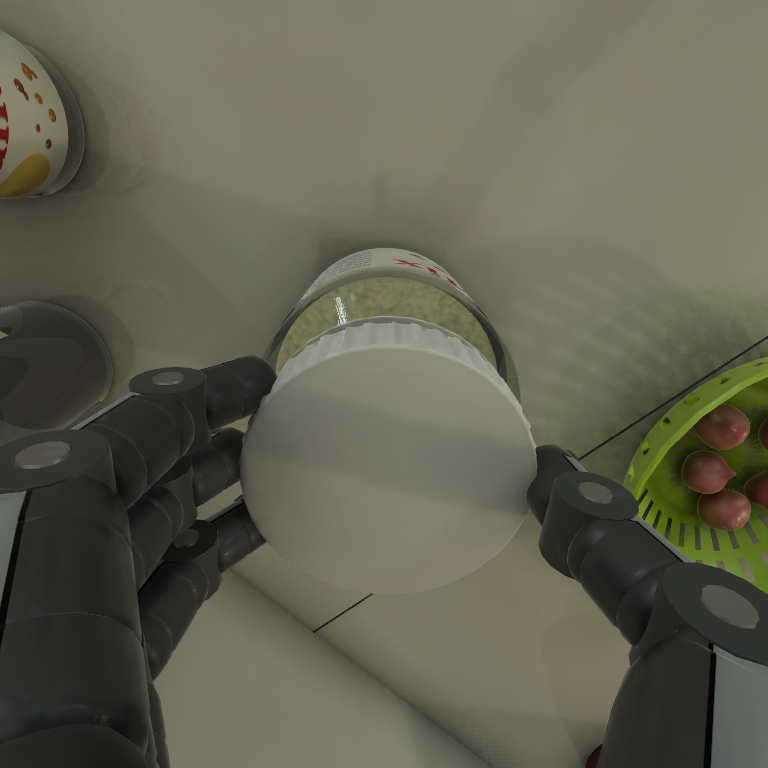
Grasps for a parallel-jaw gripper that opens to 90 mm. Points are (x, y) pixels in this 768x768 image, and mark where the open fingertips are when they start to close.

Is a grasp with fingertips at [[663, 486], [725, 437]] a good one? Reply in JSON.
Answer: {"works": true}

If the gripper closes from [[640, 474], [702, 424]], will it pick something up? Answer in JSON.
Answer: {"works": false, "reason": "slips"}

